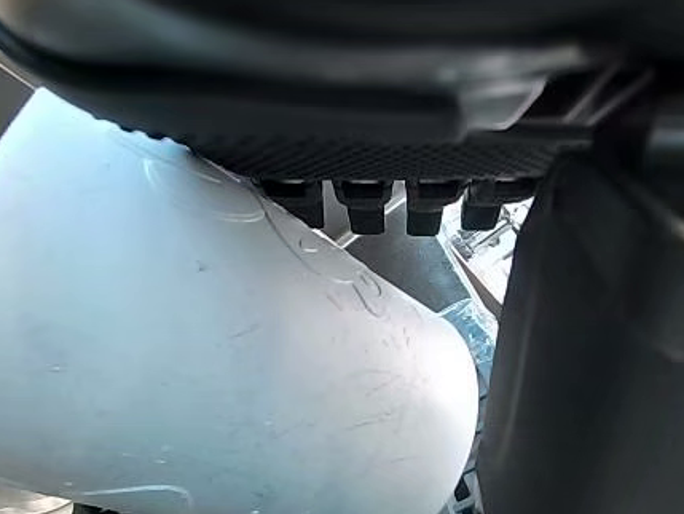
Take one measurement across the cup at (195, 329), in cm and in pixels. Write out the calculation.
True size ≈ 5.6 cm
Endpoints: (122, 512), (251, 190)
Size in the image = sqrt((251 - 122)^2 + (512 - 190)^2) = 347 px
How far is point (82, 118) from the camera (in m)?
0.065
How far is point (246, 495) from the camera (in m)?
0.083
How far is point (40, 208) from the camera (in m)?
0.061
